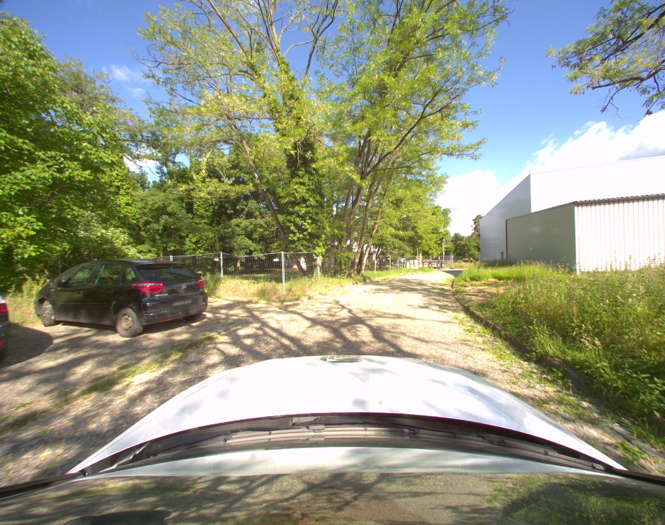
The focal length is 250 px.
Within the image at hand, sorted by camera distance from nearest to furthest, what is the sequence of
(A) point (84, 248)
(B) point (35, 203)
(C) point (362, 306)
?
(C) point (362, 306) → (B) point (35, 203) → (A) point (84, 248)

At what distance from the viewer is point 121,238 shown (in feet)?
60.9

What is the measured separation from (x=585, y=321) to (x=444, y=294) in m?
7.84

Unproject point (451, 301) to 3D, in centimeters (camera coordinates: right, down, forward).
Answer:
(439, 154, 954)

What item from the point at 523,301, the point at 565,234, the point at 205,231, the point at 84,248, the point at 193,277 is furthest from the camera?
the point at 205,231

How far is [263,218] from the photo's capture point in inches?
1245

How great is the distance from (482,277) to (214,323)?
15032 mm

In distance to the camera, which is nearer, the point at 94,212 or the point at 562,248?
the point at 94,212

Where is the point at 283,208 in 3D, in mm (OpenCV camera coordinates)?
(-2895, -2827, 13422)

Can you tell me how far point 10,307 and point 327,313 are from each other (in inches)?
232

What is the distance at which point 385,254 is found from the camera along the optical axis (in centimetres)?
2755

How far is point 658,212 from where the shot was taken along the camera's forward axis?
498 inches

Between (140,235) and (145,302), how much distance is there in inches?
941

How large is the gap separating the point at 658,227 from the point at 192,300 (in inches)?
830

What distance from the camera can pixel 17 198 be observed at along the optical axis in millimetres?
8543

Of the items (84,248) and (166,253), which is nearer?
(84,248)

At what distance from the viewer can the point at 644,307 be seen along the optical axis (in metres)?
3.55

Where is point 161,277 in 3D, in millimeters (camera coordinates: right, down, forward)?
(-3917, 357, 5537)

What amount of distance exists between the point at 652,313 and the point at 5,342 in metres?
8.53

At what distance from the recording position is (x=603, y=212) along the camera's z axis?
13450 mm

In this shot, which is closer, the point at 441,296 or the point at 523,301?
the point at 523,301

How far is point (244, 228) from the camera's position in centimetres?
2949

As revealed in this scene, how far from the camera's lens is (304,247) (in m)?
13.6
